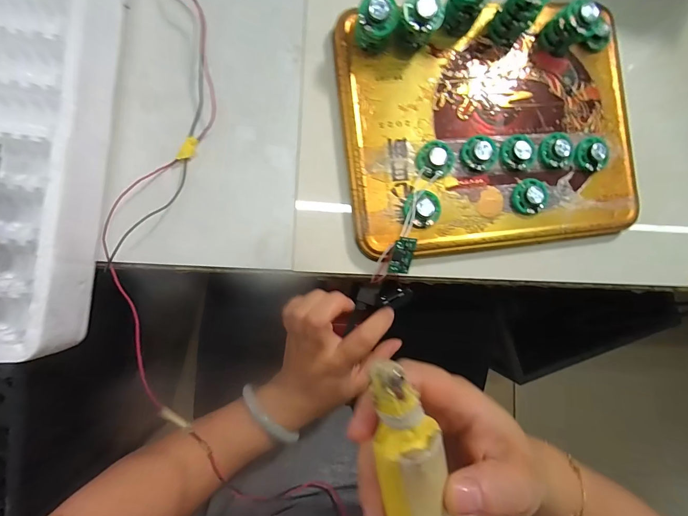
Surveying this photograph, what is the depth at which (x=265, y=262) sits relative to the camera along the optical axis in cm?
25.3

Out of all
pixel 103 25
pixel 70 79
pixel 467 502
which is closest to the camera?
pixel 467 502

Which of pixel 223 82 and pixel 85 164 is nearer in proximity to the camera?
pixel 85 164

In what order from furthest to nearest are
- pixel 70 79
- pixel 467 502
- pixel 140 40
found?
pixel 140 40
pixel 70 79
pixel 467 502

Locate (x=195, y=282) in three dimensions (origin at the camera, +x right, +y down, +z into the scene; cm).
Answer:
(-25.2, 4.1, 56.8)

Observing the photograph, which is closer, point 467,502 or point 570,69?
point 467,502

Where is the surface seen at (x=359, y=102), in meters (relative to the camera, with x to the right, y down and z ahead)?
(0.013, -0.118, 0.251)

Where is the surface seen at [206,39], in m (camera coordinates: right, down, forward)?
(-0.100, -0.160, 0.245)

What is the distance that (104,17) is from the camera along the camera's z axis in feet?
0.735

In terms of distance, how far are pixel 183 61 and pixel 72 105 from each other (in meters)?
0.088

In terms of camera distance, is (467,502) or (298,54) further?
(298,54)

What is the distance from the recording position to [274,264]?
254 millimetres

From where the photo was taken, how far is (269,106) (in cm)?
25.7

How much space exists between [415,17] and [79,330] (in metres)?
0.310

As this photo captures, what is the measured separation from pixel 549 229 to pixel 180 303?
21.31 inches

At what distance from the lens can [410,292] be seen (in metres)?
0.610

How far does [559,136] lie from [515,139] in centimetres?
4.0

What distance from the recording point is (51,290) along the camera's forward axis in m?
0.200

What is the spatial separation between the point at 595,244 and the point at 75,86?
0.396m

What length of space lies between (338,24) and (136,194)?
0.642ft

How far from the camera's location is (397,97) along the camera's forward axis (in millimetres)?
255

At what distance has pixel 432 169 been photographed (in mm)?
247

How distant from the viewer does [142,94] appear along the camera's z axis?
0.809 ft
